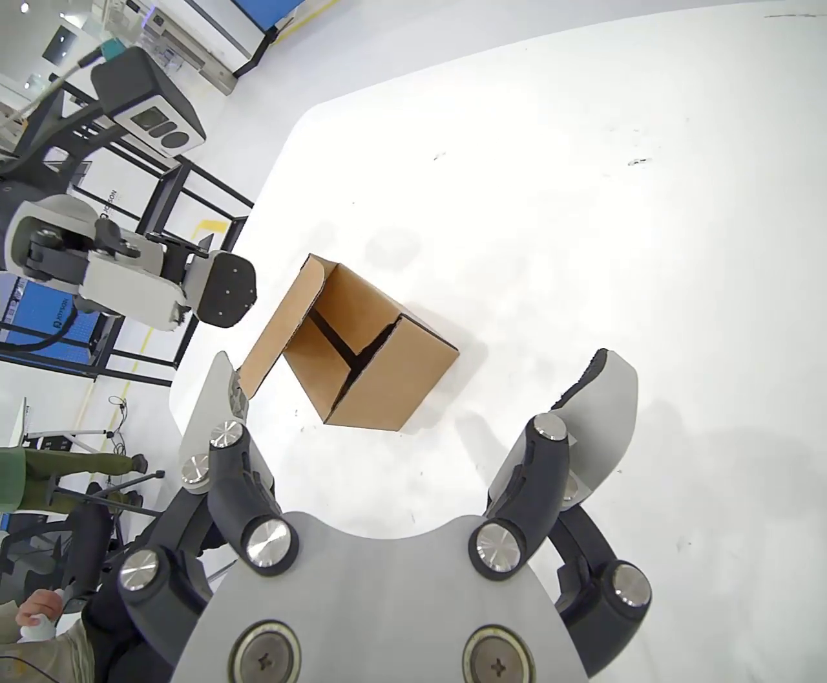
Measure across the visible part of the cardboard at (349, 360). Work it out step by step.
True size ≈ 8.8 cm
Edges: (318, 412), (388, 297)
Size in pixels = √((388 − 318)² + (412 − 297)²) = 135 px
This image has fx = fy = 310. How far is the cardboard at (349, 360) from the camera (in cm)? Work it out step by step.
Depth = focal length × true size ÷ size in pixels = 310 × 8.8 ÷ 135 = 20.2 cm
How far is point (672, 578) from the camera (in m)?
0.13
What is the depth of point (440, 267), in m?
0.28
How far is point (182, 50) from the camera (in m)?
3.04
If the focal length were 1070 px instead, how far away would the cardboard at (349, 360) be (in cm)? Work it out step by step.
Depth = focal length × true size ÷ size in pixels = 1070 × 8.8 ÷ 135 = 69.7 cm
